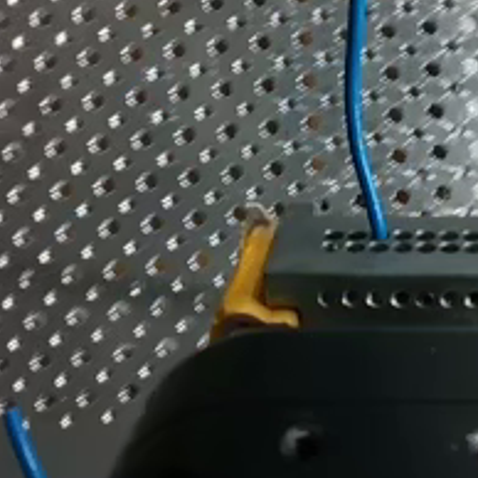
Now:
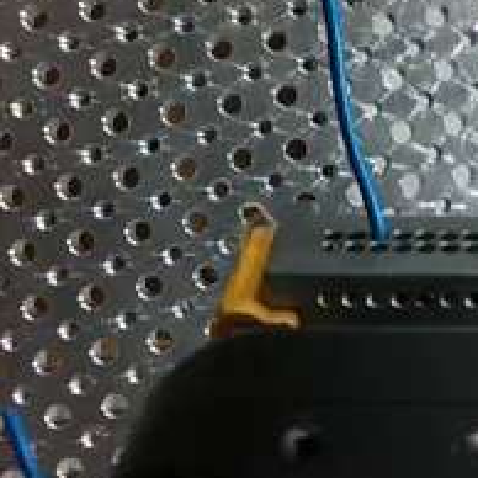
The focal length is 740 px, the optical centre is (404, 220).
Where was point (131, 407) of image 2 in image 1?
hidden
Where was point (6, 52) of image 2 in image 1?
out of view
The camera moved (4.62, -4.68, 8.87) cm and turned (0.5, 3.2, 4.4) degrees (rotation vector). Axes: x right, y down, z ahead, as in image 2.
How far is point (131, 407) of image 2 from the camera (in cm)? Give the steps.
Same point in image 1: hidden, so can't triangulate
Estimated depth ≈ 27.1 cm
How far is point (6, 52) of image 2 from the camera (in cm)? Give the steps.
Same point in image 1: out of view, so can't triangulate
Estimated depth ≈ 26.0 cm
